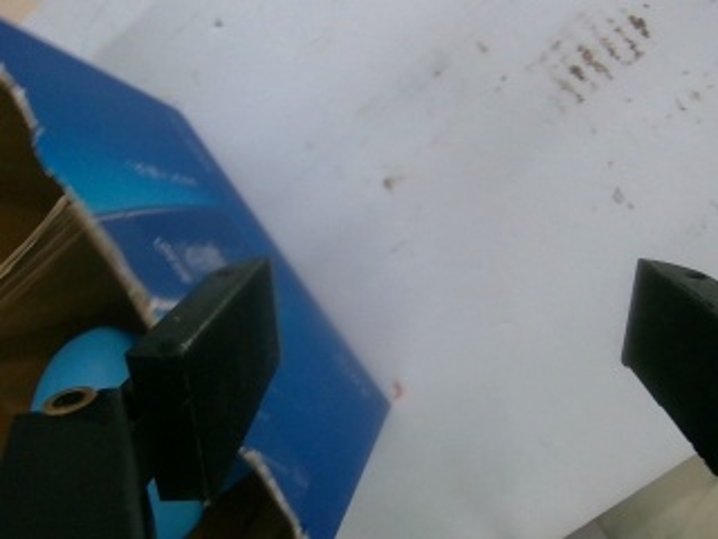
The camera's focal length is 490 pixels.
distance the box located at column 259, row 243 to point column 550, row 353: 0.197 m
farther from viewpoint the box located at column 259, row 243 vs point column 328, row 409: the box located at column 259, row 243
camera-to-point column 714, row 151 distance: 0.275 m
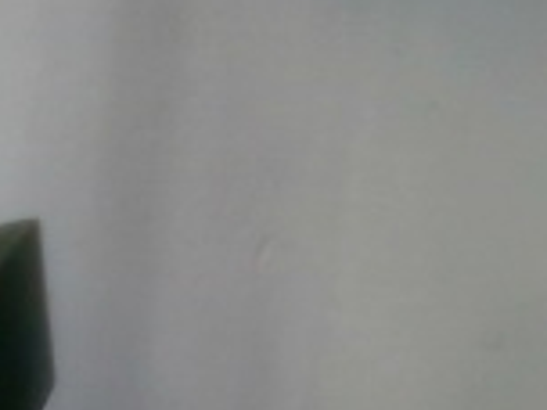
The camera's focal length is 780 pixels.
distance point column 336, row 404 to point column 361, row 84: 0.108 m
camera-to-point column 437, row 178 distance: 0.256 m
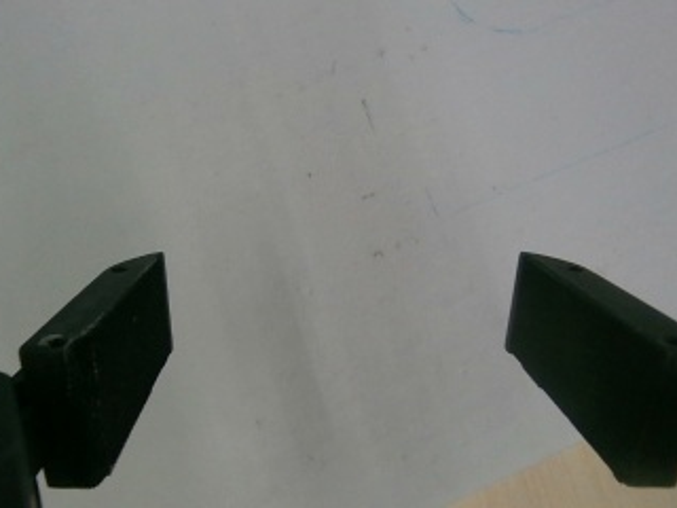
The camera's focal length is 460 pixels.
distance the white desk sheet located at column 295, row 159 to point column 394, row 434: 0.132 m
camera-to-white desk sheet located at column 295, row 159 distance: 0.210 m
